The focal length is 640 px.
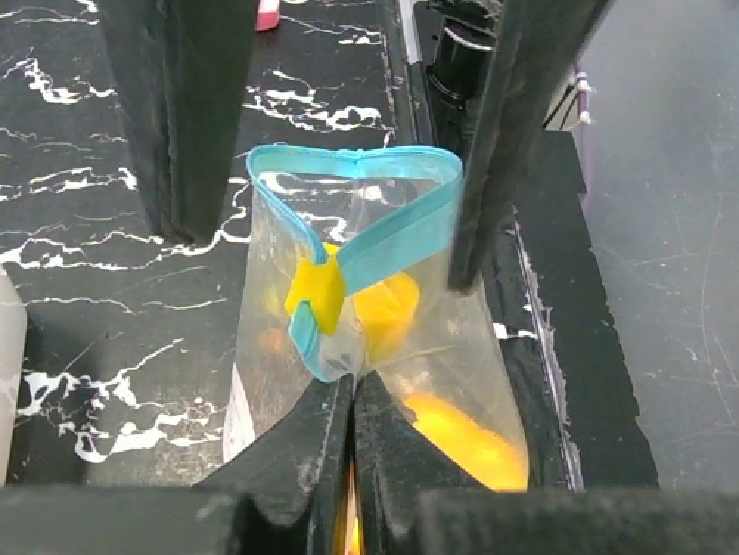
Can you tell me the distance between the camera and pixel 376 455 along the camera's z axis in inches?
3.62

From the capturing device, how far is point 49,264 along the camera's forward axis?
0.422 m

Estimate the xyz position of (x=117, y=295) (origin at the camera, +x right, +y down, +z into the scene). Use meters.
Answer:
(-0.166, 0.012, 0.416)

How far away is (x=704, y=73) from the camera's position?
1.945 ft

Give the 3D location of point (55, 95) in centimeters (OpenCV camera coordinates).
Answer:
(-24.6, -14.2, 49.8)

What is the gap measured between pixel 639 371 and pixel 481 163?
38.4 cm

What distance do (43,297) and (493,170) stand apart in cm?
39.5

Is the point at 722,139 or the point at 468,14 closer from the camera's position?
the point at 468,14

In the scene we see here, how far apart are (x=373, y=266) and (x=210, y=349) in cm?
28.6

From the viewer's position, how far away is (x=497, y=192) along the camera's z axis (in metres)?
0.092

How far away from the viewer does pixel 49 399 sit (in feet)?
1.232

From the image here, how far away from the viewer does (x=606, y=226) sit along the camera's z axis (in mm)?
489

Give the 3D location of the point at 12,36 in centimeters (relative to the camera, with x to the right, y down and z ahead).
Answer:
(-29.6, -20.0, 52.8)

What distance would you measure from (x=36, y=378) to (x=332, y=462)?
0.348 metres

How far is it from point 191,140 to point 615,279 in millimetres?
424

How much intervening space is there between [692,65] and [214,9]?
2.039ft

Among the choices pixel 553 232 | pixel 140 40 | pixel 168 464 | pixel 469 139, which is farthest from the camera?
pixel 469 139

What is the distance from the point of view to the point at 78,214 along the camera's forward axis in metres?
0.445

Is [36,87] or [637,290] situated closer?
[637,290]

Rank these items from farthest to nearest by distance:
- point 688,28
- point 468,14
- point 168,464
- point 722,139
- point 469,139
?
point 688,28 > point 722,139 > point 469,139 > point 468,14 > point 168,464

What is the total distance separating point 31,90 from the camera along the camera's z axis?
498 millimetres

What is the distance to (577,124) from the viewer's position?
1.767 feet

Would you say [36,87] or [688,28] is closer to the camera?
[36,87]
